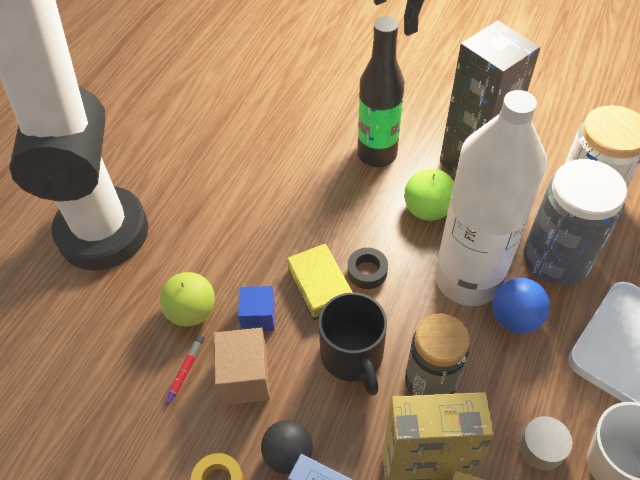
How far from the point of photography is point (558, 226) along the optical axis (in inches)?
31.71

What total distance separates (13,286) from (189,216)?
247 mm

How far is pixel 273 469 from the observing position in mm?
736

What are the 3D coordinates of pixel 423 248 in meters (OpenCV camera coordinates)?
(0.139, 0.011, 0.930)

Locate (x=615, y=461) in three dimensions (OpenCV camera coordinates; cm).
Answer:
(32.5, 24.3, 75.8)

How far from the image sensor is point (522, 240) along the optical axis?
934 millimetres

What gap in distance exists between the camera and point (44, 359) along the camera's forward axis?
2.782 ft

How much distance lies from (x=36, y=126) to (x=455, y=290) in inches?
20.50

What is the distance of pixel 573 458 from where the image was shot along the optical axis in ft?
2.509

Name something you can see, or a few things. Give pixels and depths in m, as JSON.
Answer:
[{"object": "bottle", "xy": [491, 202], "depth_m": 0.707}, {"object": "block", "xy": [257, 308], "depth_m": 0.836}]

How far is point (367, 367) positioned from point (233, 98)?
1.764 feet

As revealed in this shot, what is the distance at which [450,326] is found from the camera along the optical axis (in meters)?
0.729

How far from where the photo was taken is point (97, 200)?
2.796ft

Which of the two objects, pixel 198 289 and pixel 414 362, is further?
pixel 198 289

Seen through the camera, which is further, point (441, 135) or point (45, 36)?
point (441, 135)

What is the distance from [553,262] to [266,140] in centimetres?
45.5

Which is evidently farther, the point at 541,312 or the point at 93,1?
the point at 93,1

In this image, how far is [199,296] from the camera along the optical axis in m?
0.830
